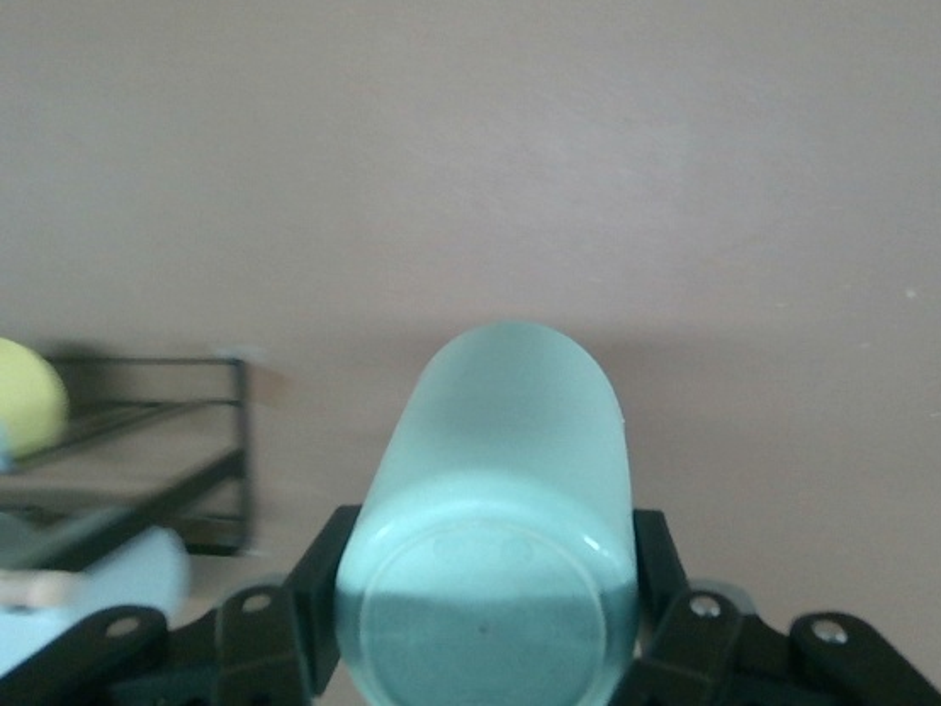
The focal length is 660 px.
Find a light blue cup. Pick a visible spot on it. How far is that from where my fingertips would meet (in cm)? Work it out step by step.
Where the fingertips would meet: pixel (504, 540), depth: about 16.4 cm
Light blue cup: pixel (488, 577), depth: about 11.7 cm
Forward = object depth - fingertip depth = 11.7 - 16.4 = -4.7 cm
Right of the fingertips: about 0.0 cm
Down from the fingertips: about -1.0 cm
Total distance = sqrt(forward^2 + right^2 + down^2) = sqrt((-4.7)^2 + 0.0^2 + (-1.0)^2) = 4.8 cm
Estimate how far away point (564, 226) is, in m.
0.415
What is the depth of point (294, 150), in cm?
41.8
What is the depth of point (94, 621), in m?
0.105
